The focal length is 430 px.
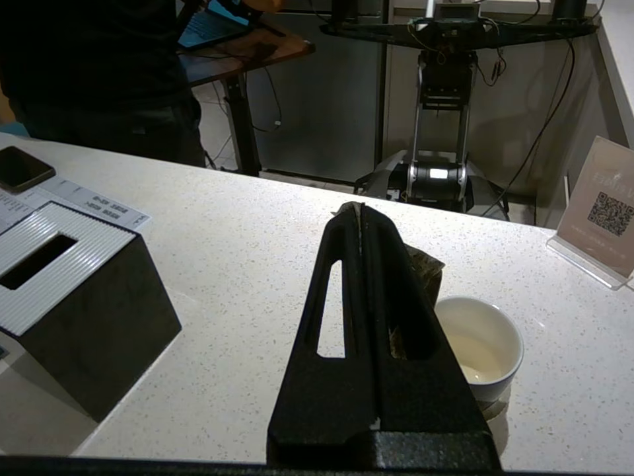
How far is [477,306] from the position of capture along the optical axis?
38.8 centimetres

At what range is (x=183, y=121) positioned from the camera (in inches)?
37.98

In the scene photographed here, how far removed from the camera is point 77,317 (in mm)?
370

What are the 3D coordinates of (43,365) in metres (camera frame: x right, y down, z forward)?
(-0.230, 0.107, 0.353)

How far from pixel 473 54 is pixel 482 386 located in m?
1.151

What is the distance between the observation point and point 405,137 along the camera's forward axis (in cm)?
176.4

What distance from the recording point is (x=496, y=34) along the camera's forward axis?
3.780 ft

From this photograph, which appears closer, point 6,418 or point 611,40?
point 6,418

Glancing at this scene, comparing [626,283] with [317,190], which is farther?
[317,190]

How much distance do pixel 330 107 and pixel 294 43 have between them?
0.448 metres

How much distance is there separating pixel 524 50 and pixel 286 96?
90.4 centimetres

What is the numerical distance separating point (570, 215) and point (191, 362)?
0.498 meters

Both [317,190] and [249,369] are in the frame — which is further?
[317,190]

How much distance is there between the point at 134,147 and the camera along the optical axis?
94.2cm

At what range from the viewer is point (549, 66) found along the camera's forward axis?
1440mm

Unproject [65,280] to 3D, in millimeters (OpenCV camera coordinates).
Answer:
(-222, 38, 370)

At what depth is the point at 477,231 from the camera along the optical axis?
0.589 meters
